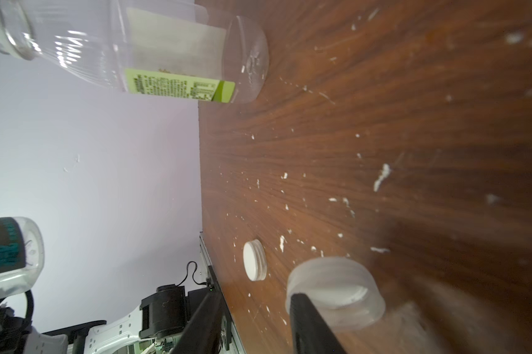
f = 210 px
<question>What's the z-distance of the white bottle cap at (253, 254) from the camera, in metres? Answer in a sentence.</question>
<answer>Along the camera's viewing axis, the white bottle cap at (253, 254) is 0.22m out.</answer>
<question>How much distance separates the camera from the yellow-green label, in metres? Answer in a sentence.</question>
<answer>The depth of the yellow-green label is 0.18m.</answer>
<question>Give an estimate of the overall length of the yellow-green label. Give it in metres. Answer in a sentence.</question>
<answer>Tip to tip, the yellow-green label measures about 0.09m.</answer>
